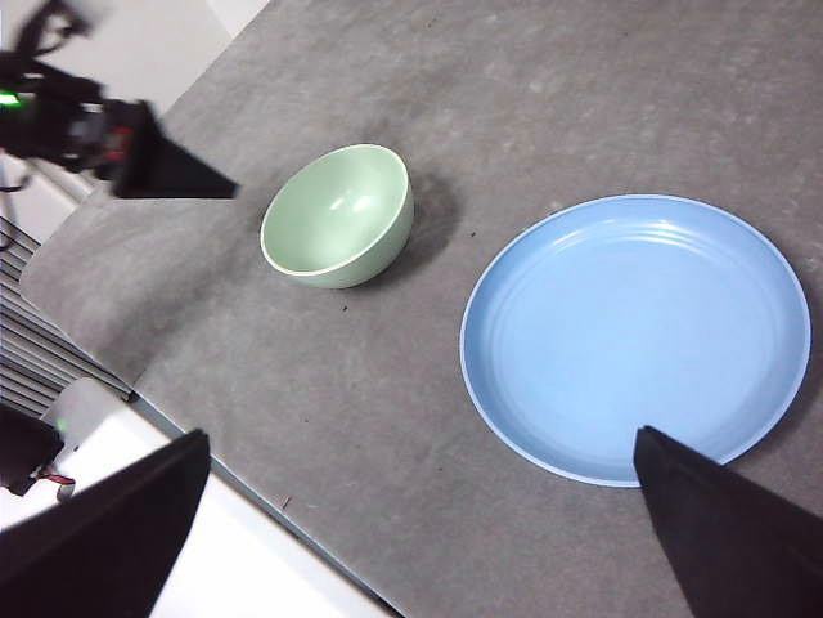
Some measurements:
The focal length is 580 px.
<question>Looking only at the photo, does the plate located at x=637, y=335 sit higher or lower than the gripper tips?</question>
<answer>higher</answer>
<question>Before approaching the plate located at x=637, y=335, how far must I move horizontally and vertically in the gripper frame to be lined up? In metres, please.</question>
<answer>right 0.136, down 0.078</answer>
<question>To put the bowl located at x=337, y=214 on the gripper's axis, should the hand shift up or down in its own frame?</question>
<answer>down</answer>
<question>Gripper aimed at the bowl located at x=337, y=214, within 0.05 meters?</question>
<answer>no</answer>
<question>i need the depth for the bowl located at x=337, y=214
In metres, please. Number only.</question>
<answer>0.537</answer>
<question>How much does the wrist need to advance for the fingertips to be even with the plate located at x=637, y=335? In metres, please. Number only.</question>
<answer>0.233</answer>
